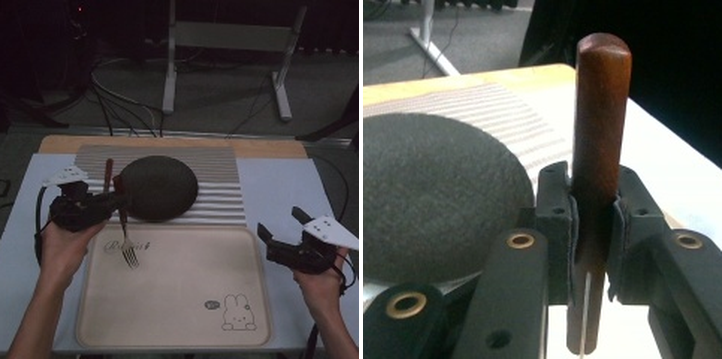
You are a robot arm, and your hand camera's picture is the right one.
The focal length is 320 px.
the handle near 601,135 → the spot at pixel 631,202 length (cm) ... 2
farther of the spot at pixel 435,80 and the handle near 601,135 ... spot at pixel 435,80
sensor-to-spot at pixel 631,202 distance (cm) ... 8
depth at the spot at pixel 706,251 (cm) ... 7
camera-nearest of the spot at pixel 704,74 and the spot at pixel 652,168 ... spot at pixel 652,168
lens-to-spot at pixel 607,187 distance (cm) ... 9
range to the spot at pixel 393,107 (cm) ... 42
